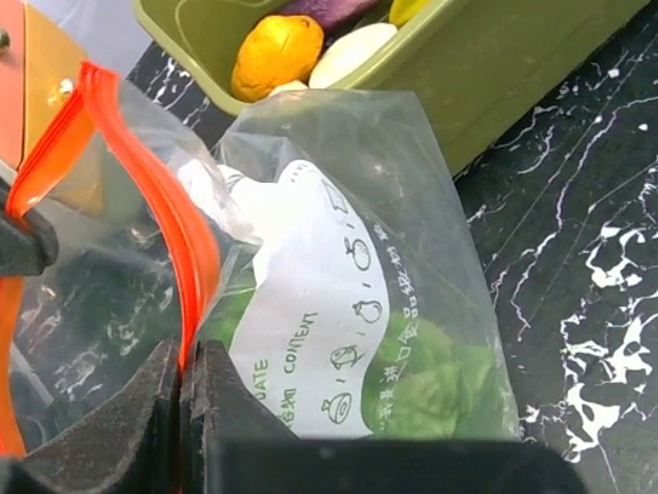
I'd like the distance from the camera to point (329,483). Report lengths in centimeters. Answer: 3.3
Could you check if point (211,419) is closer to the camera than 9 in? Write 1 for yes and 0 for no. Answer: 1
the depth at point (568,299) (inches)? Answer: 15.8
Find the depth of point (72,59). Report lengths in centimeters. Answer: 55.8
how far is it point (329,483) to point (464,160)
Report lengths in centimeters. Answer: 41.2
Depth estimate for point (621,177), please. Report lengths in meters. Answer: 0.420
